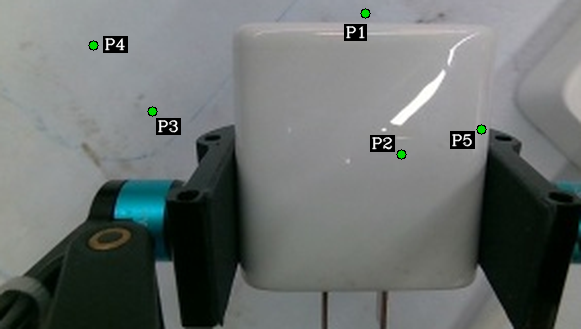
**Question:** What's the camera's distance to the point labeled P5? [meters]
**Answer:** about 0.084 m

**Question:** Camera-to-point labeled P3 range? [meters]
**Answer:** about 0.160 m

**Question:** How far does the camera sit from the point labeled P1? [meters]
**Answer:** about 0.156 m

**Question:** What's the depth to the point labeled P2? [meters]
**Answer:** about 0.085 m

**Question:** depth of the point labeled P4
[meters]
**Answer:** about 0.158 m

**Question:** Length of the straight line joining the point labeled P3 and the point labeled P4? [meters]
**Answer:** about 0.031 m

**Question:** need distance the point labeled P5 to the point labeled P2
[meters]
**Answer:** about 0.016 m

